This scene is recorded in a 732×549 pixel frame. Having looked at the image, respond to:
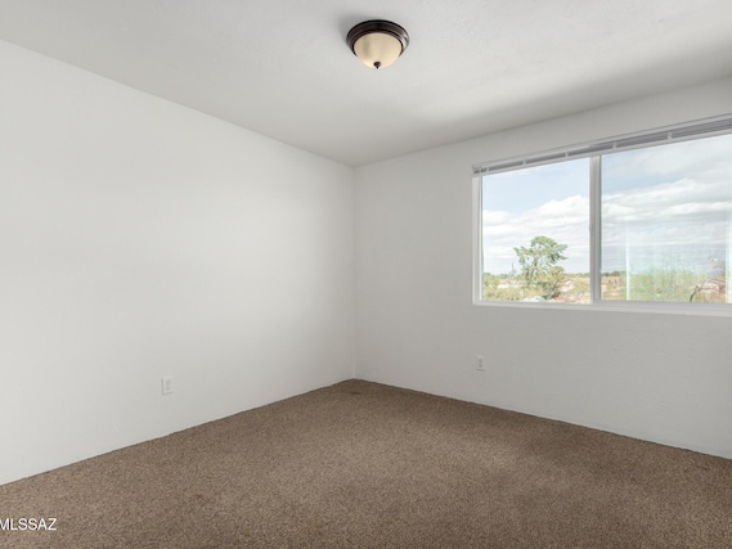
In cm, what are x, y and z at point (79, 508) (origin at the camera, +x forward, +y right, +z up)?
(193, -143, -117)

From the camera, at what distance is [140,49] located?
7.35 ft

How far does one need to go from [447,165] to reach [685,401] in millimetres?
2653

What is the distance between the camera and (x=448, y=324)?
388 centimetres

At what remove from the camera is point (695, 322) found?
2.68m

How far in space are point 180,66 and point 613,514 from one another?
345 cm

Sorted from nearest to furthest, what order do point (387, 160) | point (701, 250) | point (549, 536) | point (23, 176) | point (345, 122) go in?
1. point (549, 536)
2. point (23, 176)
3. point (701, 250)
4. point (345, 122)
5. point (387, 160)

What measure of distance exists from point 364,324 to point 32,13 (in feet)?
11.9

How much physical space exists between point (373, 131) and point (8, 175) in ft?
8.53

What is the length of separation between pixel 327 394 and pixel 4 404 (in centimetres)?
248

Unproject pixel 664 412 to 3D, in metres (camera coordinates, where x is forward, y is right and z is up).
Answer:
(2.76, 2.06, -0.95)

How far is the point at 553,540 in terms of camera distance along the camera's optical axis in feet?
5.72

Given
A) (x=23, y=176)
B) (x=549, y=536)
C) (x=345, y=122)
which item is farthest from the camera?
(x=345, y=122)

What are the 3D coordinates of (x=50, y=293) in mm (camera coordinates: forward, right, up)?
(2322, -1898, -116)

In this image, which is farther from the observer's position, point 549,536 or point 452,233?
point 452,233

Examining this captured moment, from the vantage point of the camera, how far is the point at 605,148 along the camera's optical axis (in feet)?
10.1

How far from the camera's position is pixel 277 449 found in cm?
264

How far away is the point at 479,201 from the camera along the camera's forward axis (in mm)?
3796

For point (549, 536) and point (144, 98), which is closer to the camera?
point (549, 536)

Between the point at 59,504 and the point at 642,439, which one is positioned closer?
the point at 59,504

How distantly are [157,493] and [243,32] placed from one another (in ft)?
8.23

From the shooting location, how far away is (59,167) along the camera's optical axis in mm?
2367

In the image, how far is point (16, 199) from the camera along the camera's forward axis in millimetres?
2200
